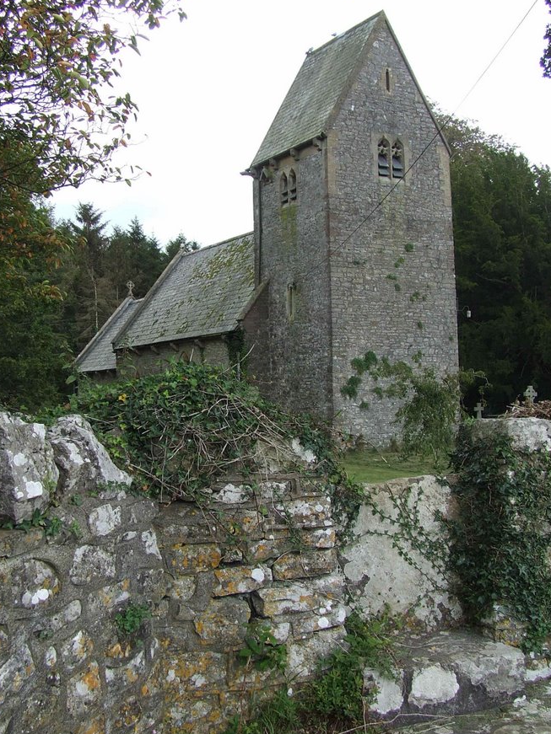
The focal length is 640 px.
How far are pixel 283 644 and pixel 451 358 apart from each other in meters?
17.3

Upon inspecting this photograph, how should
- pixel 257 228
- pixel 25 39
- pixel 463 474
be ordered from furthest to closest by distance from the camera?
pixel 257 228
pixel 25 39
pixel 463 474

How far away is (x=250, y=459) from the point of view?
12.5 feet

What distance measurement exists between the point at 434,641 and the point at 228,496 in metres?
1.84

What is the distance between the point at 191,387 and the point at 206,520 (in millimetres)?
785

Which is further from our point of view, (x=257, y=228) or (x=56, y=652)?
(x=257, y=228)

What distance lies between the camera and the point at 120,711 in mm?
3075

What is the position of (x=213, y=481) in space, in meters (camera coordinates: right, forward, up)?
(-0.35, 3.69, -0.65)

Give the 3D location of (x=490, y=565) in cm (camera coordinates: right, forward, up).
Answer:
(148, 441, -136)

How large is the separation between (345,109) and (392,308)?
616 cm

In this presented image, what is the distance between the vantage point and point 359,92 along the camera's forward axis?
1961cm

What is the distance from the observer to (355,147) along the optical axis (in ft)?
63.5

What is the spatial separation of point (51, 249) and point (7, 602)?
7.00 m

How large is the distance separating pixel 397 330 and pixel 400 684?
16.1m

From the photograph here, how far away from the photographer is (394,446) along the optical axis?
717 inches

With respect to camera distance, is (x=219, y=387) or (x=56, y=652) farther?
(x=219, y=387)

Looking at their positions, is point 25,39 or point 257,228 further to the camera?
point 257,228

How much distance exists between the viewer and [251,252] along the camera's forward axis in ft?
82.8

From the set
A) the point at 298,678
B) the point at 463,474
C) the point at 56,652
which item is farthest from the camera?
the point at 463,474

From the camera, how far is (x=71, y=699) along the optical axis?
9.33ft

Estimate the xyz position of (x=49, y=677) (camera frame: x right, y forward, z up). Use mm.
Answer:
(-963, 2767, -1327)

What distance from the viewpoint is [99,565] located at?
10.2 feet

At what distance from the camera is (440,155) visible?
67.8 feet
